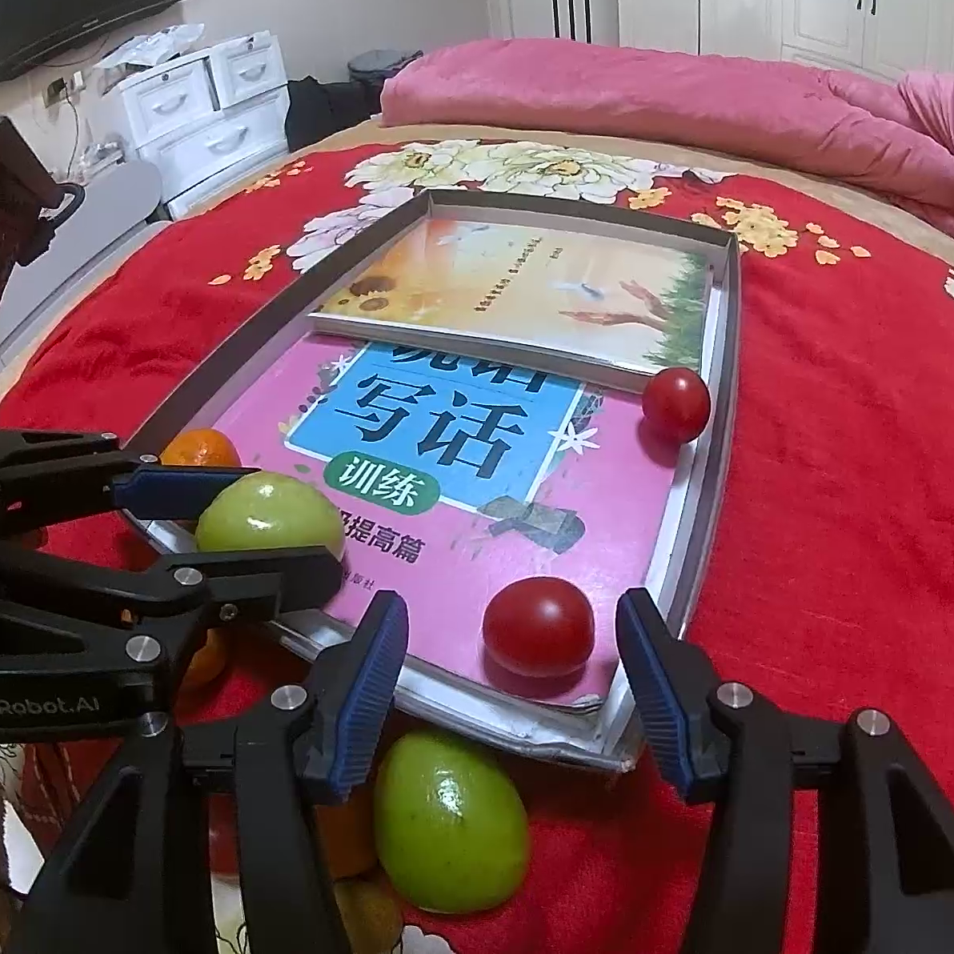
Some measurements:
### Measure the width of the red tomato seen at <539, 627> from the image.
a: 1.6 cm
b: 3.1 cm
b

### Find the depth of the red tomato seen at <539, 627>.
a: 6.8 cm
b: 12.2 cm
b

